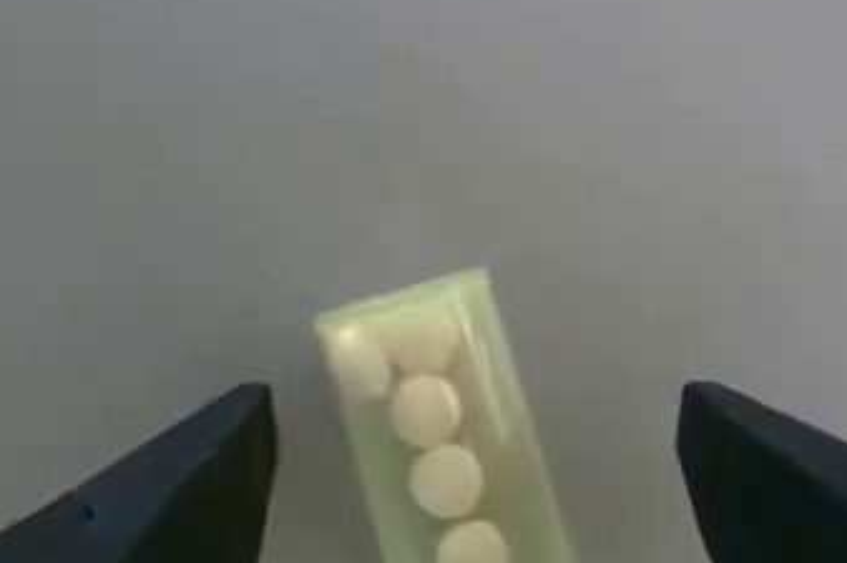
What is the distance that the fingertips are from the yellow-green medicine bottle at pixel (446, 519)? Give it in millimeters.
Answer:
14 millimeters.
